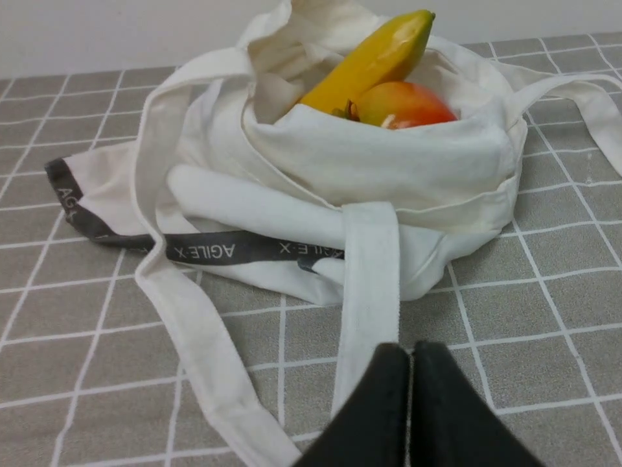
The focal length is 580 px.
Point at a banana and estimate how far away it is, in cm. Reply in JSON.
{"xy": [383, 60], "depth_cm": 35.8}
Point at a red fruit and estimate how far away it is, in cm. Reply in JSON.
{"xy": [400, 104], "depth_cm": 33.6}
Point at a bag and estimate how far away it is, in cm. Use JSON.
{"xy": [313, 205], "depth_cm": 28.7}
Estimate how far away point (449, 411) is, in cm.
8.7
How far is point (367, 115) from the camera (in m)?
0.340
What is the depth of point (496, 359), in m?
0.290
